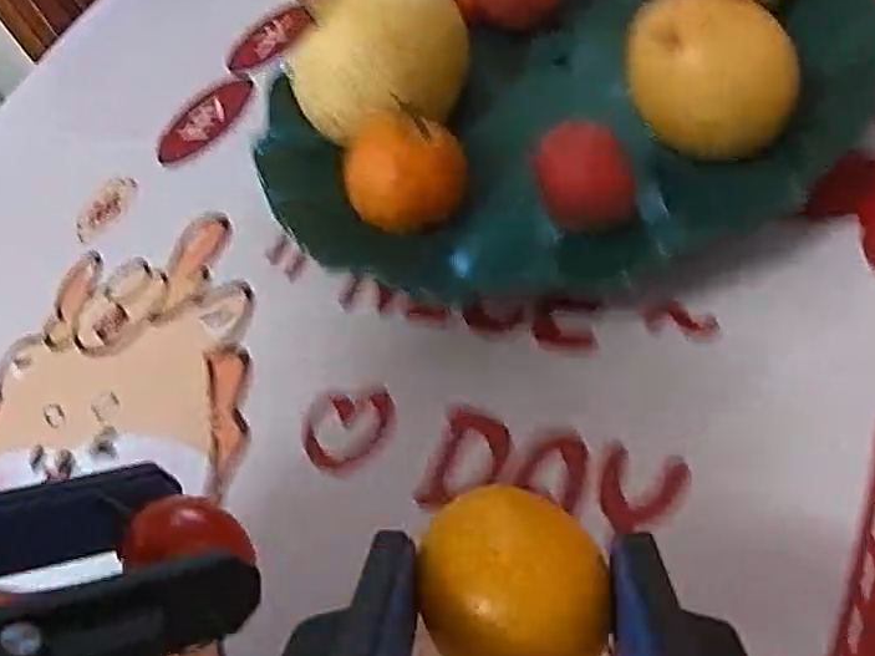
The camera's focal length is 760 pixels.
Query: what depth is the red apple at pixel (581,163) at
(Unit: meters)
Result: 0.210 meters.
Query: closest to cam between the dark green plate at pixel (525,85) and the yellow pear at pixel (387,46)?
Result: The yellow pear.
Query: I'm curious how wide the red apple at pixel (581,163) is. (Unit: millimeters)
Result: 27 millimeters.
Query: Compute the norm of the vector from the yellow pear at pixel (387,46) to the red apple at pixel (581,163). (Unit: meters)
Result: 0.084 meters.
